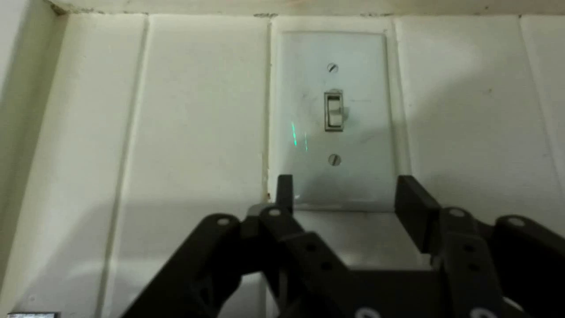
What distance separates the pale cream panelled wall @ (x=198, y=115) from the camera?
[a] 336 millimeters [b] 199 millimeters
[b] 199 millimeters

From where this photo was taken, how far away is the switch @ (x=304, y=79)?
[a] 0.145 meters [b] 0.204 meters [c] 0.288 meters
[b] 0.204 meters

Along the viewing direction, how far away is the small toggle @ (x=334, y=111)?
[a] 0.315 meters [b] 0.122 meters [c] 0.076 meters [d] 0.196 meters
[d] 0.196 meters

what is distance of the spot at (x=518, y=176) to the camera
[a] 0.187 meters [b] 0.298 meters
[a] 0.187 meters

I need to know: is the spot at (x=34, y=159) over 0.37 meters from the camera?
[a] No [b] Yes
[a] No

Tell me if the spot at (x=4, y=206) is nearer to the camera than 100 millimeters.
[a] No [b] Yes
[a] No

